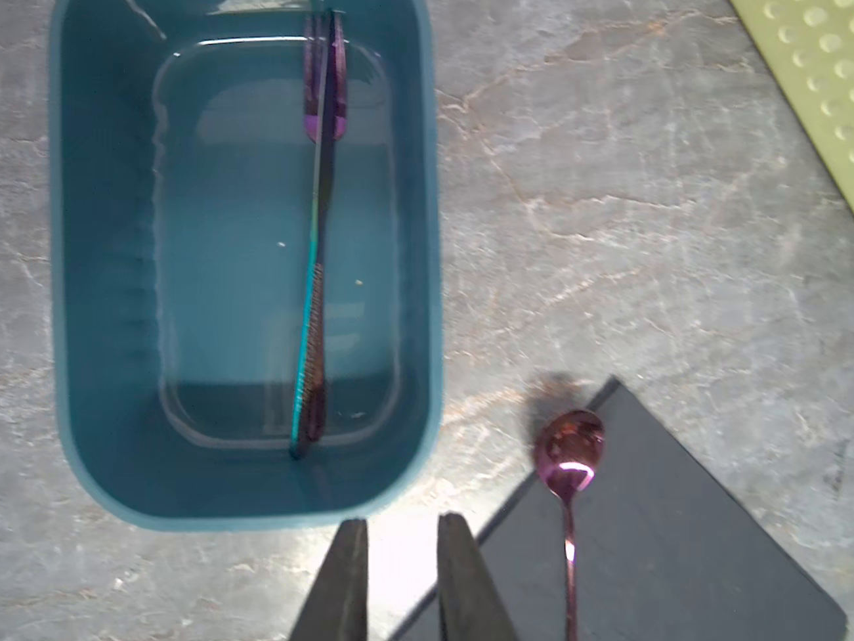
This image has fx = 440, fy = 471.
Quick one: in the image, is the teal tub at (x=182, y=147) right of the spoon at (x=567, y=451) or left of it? left
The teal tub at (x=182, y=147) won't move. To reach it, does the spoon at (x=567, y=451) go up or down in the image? up
